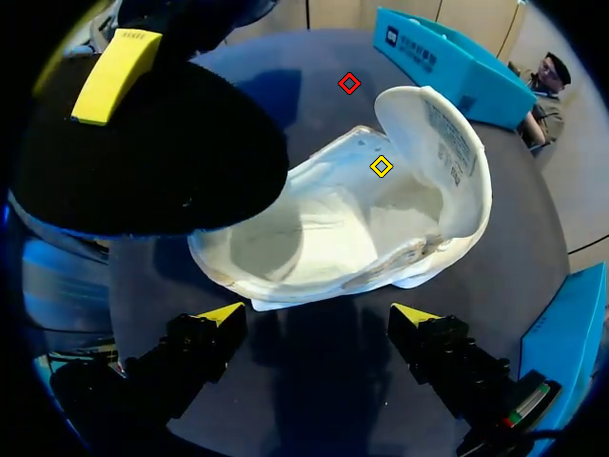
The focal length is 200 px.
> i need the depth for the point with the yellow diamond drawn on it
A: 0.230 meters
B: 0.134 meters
B
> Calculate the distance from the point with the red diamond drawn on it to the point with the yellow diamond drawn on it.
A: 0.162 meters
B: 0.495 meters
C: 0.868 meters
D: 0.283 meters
D
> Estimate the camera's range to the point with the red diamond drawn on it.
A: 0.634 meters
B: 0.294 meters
B
